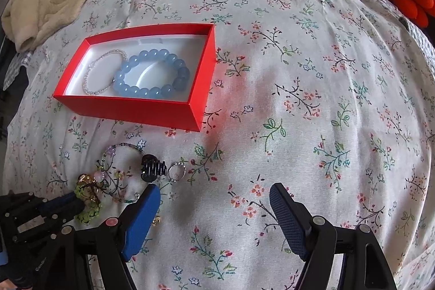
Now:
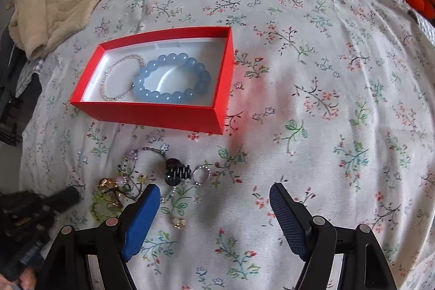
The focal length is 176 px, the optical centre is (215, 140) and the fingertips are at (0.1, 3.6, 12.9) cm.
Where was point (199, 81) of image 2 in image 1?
[178, 77]
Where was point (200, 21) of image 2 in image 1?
[185, 18]
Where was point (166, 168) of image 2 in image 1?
[142, 164]
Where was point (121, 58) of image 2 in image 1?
[105, 52]
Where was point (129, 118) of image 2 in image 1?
[108, 113]
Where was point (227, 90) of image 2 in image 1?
[207, 87]
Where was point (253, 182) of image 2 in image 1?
[229, 180]
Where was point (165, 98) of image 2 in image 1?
[144, 93]
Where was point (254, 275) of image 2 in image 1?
[231, 275]
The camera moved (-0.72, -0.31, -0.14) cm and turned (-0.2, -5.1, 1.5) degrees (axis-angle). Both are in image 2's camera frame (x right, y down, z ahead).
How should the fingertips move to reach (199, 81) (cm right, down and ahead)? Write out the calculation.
In image 1: (178, 77)
Lens distortion: small
With the camera's turn undone = (178, 77) rotated by (0.2, 5.1, -1.5) degrees = (192, 78)
Shift in x = 192 - 199 = -7 px, too small to triangulate
Depth ≈ 14.9 cm
Right of the camera ≈ -1.4 cm
Down from the camera ≈ -5.2 cm
From the fingertips = (right, down, depth) - fingertips = (-1.4, -5.2, 14.9) - (0.1, 3.6, 12.9) = (-1.5, -8.8, 2.0) cm
Would the fingertips close on that exact spot? no
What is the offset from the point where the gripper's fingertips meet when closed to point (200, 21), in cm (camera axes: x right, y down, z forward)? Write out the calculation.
In image 1: (185, 18)
Lens distortion: too large to triangulate
Depth ≈ 22.1 cm
Right of the camera ≈ -2.3 cm
Down from the camera ≈ -18.0 cm
From the fingertips = (right, down, depth) - fingertips = (-2.3, -18.0, 22.1) - (0.1, 3.6, 12.9) = (-2.4, -21.6, 9.2) cm
Would the fingertips close on that exact spot? no
